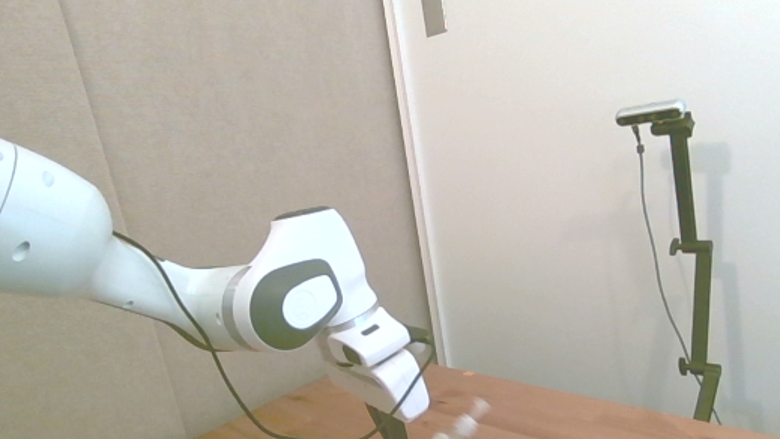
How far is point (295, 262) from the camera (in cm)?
62.0
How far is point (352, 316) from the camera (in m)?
0.681
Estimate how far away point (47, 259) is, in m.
0.435
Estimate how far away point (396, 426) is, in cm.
76.1
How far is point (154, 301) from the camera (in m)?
0.611
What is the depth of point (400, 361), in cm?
67.0
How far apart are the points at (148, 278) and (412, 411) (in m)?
0.309
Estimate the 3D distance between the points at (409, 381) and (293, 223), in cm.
21.5
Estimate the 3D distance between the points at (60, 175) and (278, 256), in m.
0.211
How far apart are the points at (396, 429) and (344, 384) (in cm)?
9.1
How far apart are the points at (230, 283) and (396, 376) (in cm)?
20.0
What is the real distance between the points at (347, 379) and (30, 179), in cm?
42.7
